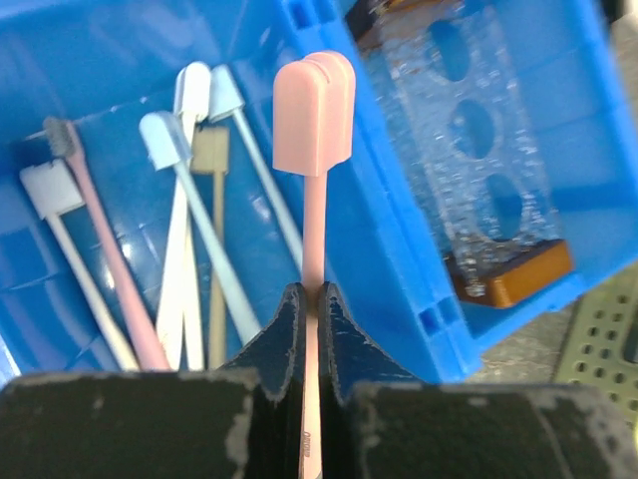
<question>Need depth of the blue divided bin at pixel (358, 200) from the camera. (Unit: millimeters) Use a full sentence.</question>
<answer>From the lens, the blue divided bin at pixel (358, 200) is about 182 millimeters away.</answer>
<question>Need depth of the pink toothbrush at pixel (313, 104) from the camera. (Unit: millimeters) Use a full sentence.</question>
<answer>From the lens, the pink toothbrush at pixel (313, 104) is about 102 millimeters away.</answer>
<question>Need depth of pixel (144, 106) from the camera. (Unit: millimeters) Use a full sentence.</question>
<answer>From the lens, pixel (144, 106) is about 245 millimeters away.</answer>
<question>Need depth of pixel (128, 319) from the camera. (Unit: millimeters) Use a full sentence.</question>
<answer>From the lens, pixel (128, 319) is about 231 millimeters away.</answer>
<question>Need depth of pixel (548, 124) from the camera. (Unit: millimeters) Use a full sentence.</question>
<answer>From the lens, pixel (548, 124) is about 250 millimeters away.</answer>
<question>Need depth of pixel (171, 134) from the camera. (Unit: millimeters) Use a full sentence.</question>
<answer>From the lens, pixel (171, 134) is about 209 millimeters away.</answer>
